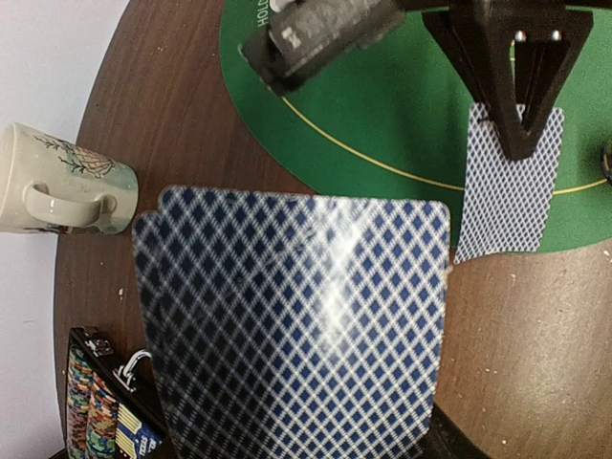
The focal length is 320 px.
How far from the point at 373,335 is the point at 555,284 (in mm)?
171

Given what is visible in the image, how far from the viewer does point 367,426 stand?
6.3cm

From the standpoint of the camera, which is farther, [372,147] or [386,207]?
[372,147]

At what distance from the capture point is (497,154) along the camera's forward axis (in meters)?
0.132

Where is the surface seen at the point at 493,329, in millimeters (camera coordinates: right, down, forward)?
(111, 56, 174)

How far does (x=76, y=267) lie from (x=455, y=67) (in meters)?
0.426

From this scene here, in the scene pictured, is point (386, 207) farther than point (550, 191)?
No

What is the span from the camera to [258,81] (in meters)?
0.243

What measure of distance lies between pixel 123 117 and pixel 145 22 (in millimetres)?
148

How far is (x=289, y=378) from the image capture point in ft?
0.199

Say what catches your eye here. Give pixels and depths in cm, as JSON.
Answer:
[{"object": "deck", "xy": [292, 326], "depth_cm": 6.0}]

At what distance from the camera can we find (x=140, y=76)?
306mm

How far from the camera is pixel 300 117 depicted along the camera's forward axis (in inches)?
8.93

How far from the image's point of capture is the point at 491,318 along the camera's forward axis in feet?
0.576

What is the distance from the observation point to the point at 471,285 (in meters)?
0.182

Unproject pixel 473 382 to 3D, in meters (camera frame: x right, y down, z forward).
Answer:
(0.102, 0.092, 0.175)

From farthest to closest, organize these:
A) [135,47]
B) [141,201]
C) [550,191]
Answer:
[135,47] → [141,201] → [550,191]

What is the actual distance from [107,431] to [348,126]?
0.371 metres
